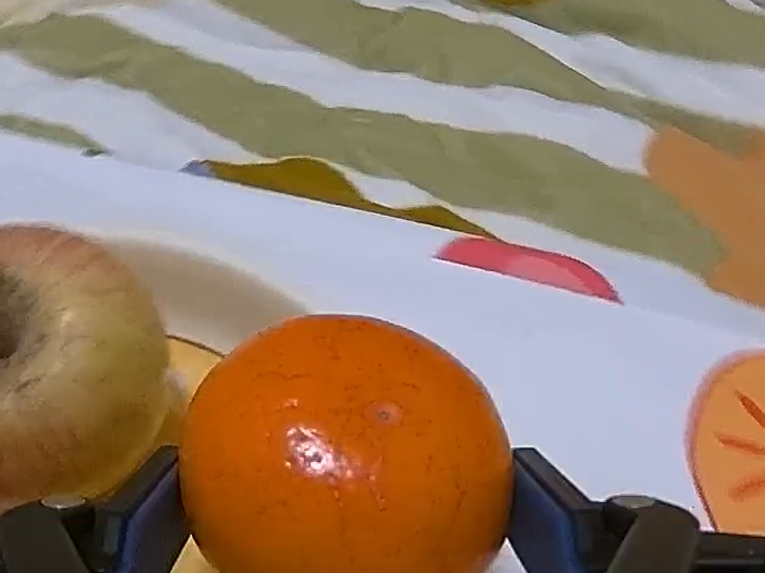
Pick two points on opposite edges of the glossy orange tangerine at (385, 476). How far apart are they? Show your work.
Physical size ≈ 5.3 cm
Edges: (181, 476), (512, 476)
Size in the image = 512 - 181 = 331 px
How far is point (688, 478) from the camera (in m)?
0.22
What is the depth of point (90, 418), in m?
0.17
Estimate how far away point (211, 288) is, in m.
0.23
